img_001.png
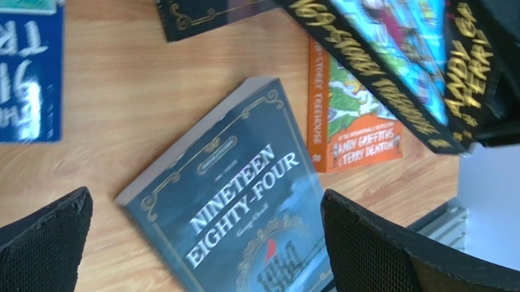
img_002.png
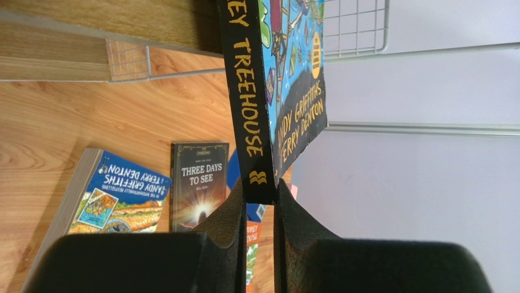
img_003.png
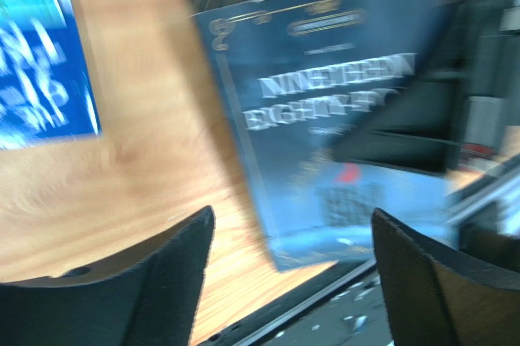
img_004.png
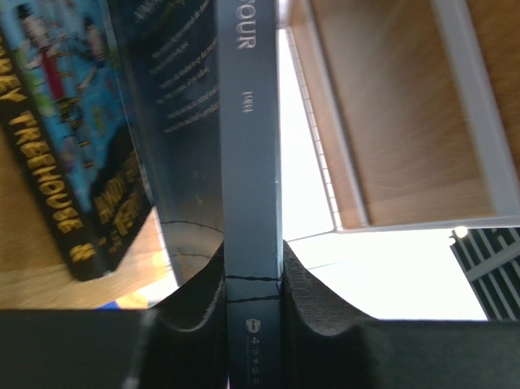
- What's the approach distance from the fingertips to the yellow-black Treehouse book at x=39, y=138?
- 0.035 m.
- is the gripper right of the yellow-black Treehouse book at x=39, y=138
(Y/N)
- Y.
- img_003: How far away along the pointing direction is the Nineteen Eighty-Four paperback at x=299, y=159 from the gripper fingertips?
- 0.080 m.
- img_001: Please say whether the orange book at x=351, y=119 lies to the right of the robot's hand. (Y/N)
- Y.
